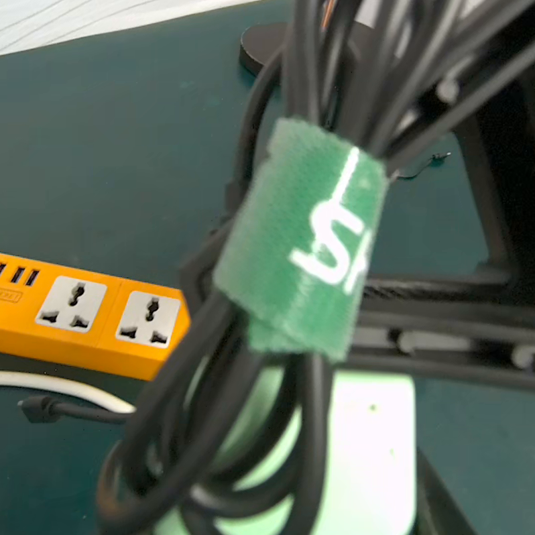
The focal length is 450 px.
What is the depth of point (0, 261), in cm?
28.9
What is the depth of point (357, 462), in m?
0.07
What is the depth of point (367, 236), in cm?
6.7
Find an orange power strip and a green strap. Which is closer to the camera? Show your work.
Orange power strip: at (61, 311), depth ≈ 27.3 cm
Green strap: at (298, 234), depth ≈ 6.4 cm
Comparison: 6.4 < 27.3
Closer to the camera: green strap
